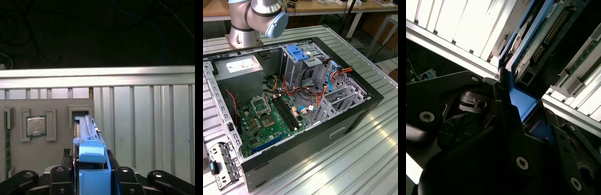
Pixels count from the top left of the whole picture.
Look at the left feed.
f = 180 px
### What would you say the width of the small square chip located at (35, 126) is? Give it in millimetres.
35 mm.

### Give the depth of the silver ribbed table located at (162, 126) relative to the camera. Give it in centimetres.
36.0 cm.

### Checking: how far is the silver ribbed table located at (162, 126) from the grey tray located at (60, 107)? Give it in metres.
0.205 m.

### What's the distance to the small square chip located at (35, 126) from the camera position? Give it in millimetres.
328 mm.

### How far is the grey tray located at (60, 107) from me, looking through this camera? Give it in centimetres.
34.2 cm.

